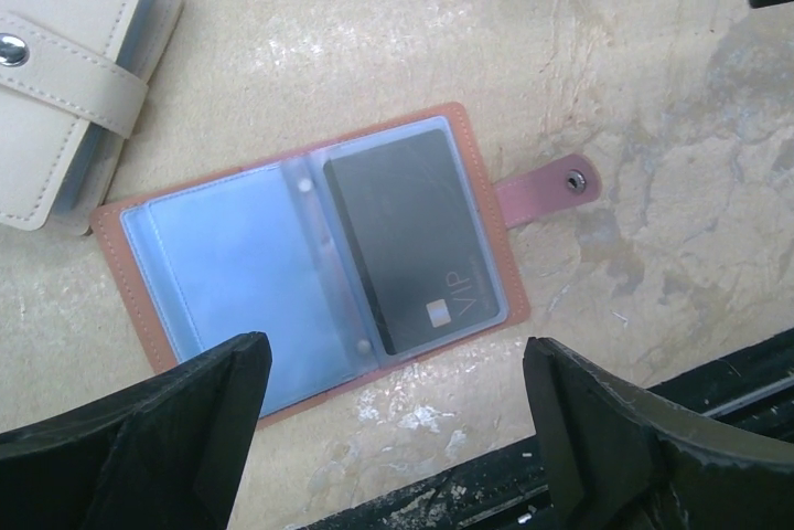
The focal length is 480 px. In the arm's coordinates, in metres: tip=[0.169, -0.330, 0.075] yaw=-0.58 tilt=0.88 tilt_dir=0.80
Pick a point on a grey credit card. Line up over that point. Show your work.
Grey credit card: at (418, 245)
Where the gripper would land: (371, 326)
Error right in the picture ≈ 0.019 m
Error up in the picture ≈ 0.035 m
Picture right, in the arm's axes = (cos(yaw), sin(yaw)) = (cos(-0.58), sin(-0.58)) = (0.836, -0.548)
Picture up, in the arm's axes = (-sin(yaw), cos(yaw)) = (0.548, 0.836)
Move = error right × picture right + error up × picture up = 0.019 × (0.836, -0.548) + 0.035 × (0.548, 0.836) = (0.035, 0.019) m
New position = tip + move = (0.169, -0.330) + (0.035, 0.019) = (0.204, -0.311) m
Distance to move = √(0.035² + 0.019²) = 0.040 m
Lined up before moving (within 0.02 m)? 0.040 ≥ 0.02, so no
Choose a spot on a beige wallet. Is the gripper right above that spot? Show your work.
Beige wallet: at (51, 60)
Where the gripper would land: (371, 326)
Error right in the picture ≈ -0.110 m
Error up in the picture ≈ 0.091 m
Picture right, in the arm's axes = (cos(yaw), sin(yaw)) = (cos(-0.58), sin(-0.58)) = (0.836, -0.548)
Picture up, in the arm's axes = (-sin(yaw), cos(yaw)) = (0.548, 0.836)
Move = error right × picture right + error up × picture up = -0.110 × (0.836, -0.548) + 0.091 × (0.548, 0.836) = (-0.042, 0.136) m
New position = tip + move = (0.169, -0.330) + (-0.042, 0.136) = (0.127, -0.194) m
Distance to move = √((-0.042)² + 0.136²) = 0.142 m
Lined up (within 0.02 m)? 0.142 ≥ 0.02, so no
